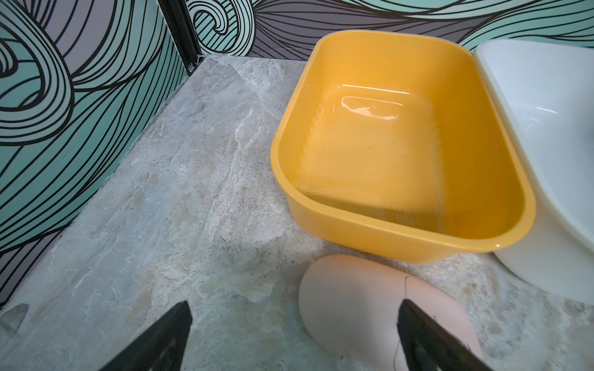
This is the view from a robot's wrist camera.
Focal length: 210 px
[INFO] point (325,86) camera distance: 11 inches
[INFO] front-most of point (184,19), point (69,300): point (69,300)
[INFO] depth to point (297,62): 14 inches
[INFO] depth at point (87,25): 9 inches
